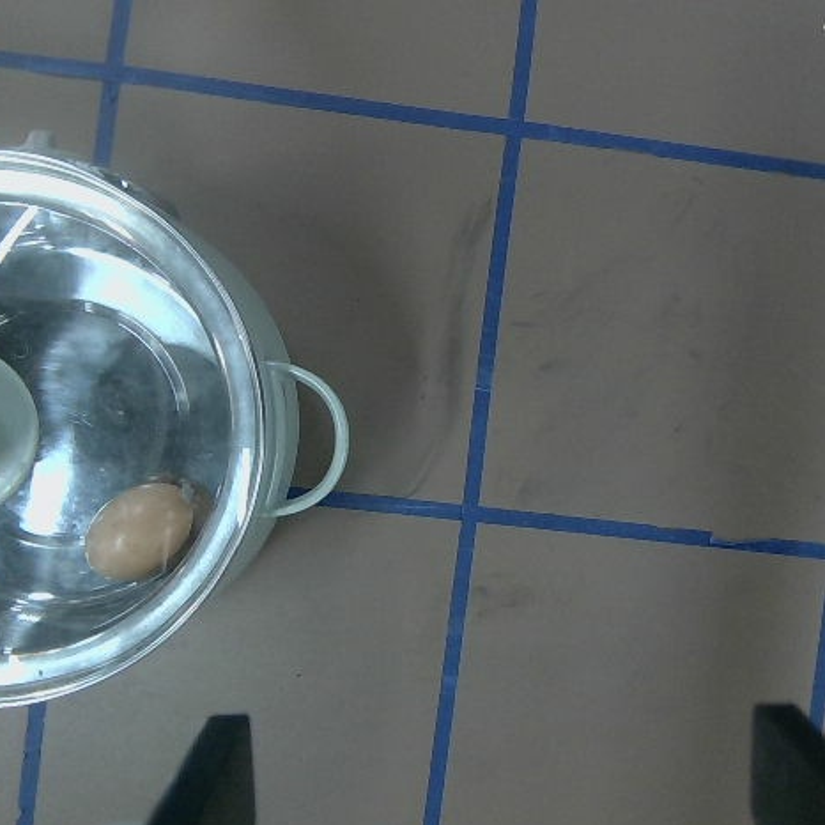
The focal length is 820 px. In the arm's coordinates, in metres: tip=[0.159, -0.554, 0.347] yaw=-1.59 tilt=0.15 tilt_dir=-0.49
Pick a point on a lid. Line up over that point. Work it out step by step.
Lid: pixel (30, 291)
Spot straight below the gripper: (419, 541)
Error right in the picture ≈ -0.200 m
Error up in the picture ≈ 0.139 m
Picture right, in the arm's axes = (cos(yaw), sin(yaw)) = (cos(-1.59), sin(-1.59)) = (-0.019, -1.000)
Picture up, in the arm's axes = (-sin(yaw), cos(yaw)) = (1.000, -0.019)
Move = error right × picture right + error up × picture up = -0.200 × (-0.019, -1.000) + 0.139 × (1.000, -0.019) = (0.143, 0.197) m
Target = tip + move = (0.159, -0.554) + (0.143, 0.197) = (0.302, -0.357) m
Length of the move = √(0.143² + 0.197²) = 0.243 m
Lined up before the move (within 0.02 m)? 0.243 ≥ 0.02, so no
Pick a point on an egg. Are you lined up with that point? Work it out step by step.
Egg: pixel (140, 530)
Spot straight below the gripper: (419, 541)
Error right in the picture ≈ -0.139 m
Error up in the picture ≈ 0.019 m
Picture right, in the arm's axes = (cos(yaw), sin(yaw)) = (cos(-1.59), sin(-1.59)) = (-0.019, -1.000)
Picture up, in the arm's axes = (-sin(yaw), cos(yaw)) = (1.000, -0.019)
Move = error right × picture right + error up × picture up = -0.139 × (-0.019, -1.000) + 0.019 × (1.000, -0.019) = (0.022, 0.139) m
Target = tip + move = (0.159, -0.554) + (0.022, 0.139) = (0.181, -0.415) m
Length of the move = √(0.022² + 0.139²) = 0.141 m
Lined up (within 0.02 m)? 0.141 ≥ 0.02, so no
